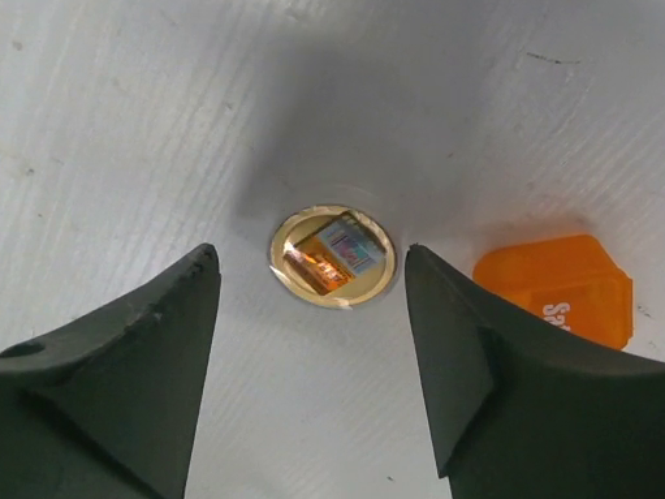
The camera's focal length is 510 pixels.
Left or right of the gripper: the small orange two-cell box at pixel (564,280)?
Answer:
right
